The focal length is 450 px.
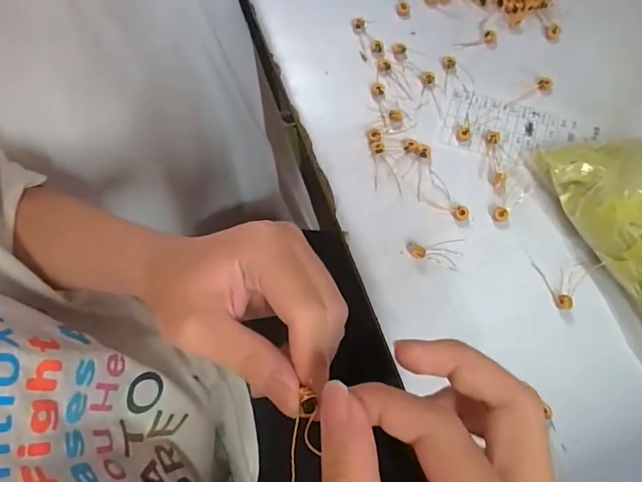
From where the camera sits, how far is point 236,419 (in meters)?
0.42

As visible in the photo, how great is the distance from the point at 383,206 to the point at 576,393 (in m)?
0.19

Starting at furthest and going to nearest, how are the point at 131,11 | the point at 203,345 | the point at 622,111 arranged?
the point at 622,111, the point at 131,11, the point at 203,345

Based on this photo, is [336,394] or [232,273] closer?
[336,394]

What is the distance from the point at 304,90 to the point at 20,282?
0.27 m

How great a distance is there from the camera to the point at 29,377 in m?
0.23

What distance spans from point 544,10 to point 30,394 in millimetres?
504

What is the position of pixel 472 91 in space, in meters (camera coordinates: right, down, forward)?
(0.134, -0.132, 0.397)

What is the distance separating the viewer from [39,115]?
369mm

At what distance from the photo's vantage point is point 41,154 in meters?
0.39

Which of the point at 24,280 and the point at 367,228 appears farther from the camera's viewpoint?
the point at 367,228

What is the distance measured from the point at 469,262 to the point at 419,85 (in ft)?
0.54

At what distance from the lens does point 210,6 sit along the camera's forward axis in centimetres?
40.7

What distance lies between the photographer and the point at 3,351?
0.21 metres

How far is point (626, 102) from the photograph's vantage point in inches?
16.06

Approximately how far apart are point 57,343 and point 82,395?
0.118 ft

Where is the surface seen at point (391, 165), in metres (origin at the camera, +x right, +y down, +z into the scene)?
(0.058, -0.062, 0.373)

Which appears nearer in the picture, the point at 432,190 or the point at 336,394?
the point at 336,394

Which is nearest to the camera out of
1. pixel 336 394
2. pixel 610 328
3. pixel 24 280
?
pixel 336 394

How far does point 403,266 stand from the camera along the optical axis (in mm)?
345

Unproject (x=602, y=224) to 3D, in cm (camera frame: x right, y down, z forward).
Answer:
(19.4, -1.1, 31.0)

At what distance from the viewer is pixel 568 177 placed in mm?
344

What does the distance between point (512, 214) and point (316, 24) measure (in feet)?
0.82
